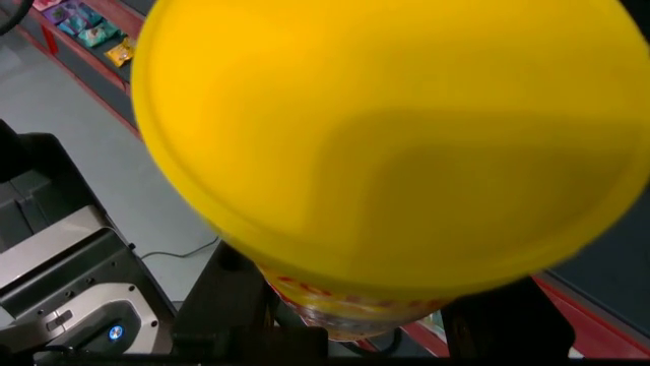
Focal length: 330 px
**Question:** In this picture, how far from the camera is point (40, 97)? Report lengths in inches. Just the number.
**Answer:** 66.6

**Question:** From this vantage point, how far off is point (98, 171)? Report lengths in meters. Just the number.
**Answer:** 1.476

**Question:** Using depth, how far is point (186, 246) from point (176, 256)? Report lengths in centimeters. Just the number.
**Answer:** 5.1

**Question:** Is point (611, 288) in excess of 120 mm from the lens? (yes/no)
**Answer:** Yes.

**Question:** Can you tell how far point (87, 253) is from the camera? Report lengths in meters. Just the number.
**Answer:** 0.445

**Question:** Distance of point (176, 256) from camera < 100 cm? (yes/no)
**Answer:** No.

